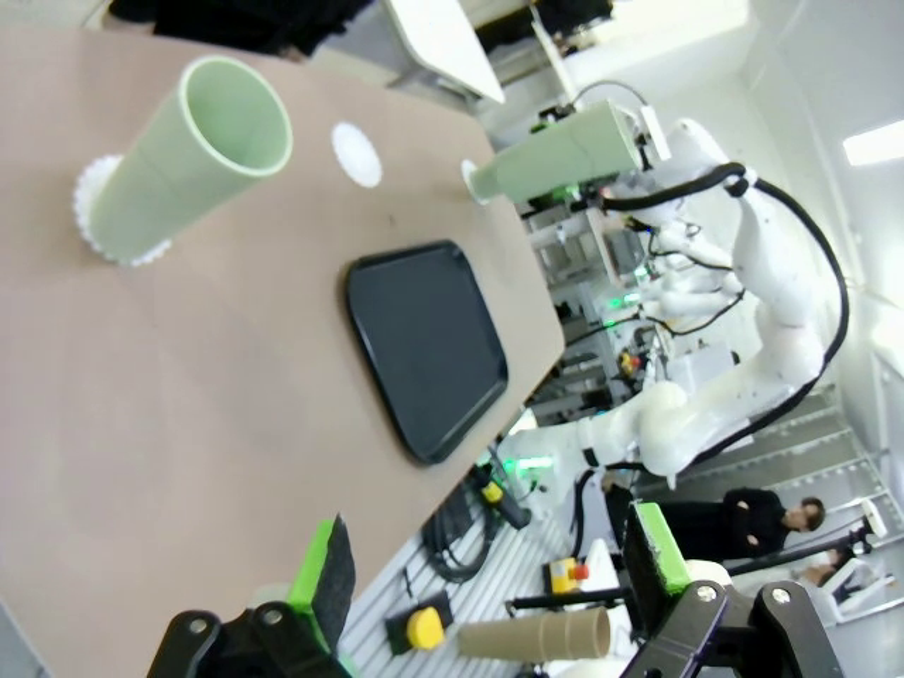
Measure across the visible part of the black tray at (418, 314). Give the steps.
Physical size ≈ 25.8 cm
Opposite edges: (394, 253), (466, 432)
Size in the image = √((466 - 394)² + (432 - 253)²) = 193 px
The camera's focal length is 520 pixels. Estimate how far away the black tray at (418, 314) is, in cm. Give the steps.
Distance from the camera = focal length · physical size / size in the image = 520 · 25.8 / 193 = 69.5 cm
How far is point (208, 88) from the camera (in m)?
0.280
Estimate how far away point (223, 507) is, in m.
0.362
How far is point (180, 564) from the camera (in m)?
0.314
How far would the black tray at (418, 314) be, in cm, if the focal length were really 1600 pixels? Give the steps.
Distance from the camera = focal length · physical size / size in the image = 1600 · 25.8 / 193 = 213.9 cm
